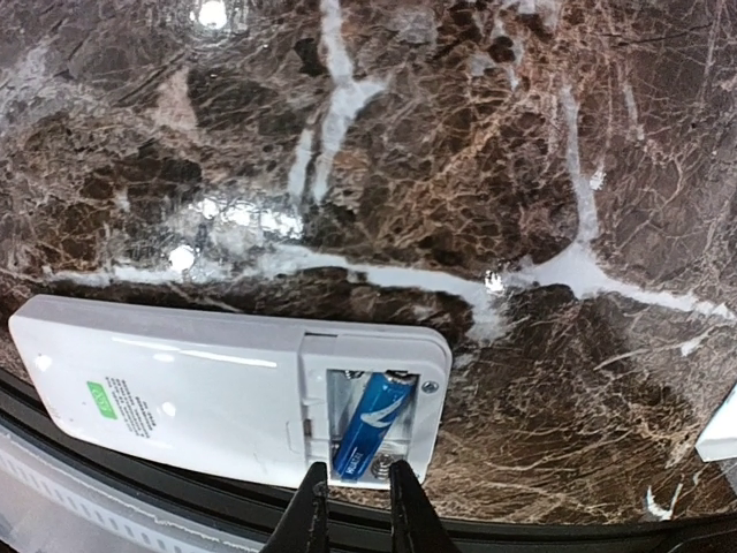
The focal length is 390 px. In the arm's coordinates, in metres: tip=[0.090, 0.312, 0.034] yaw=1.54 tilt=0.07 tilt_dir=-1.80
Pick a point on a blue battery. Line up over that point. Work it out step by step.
Blue battery: pixel (387, 392)
Going straight down, the gripper lands at: (364, 419)
Offset right in the picture ≈ 0.006 m
Offset up in the picture ≈ 0.024 m
Picture right, in the arm's axes = (cos(yaw), sin(yaw)) = (cos(1.54), sin(1.54)) = (0.031, 1.000)
Picture up, in the arm's axes = (-sin(yaw), cos(yaw)) = (-1.000, 0.031)
Move = offset right × picture right + offset up × picture up = 0.006 × (0.031, 1.000) + 0.024 × (-1.000, 0.031) = (-0.024, 0.007) m
Target = tip + move = (0.090, 0.312) + (-0.024, 0.007) = (0.066, 0.319) m
Length of the move = √((-0.024)² + 0.007²) = 0.025 m
Already lined up (within 0.02 m)? 0.025 ≥ 0.02, so no
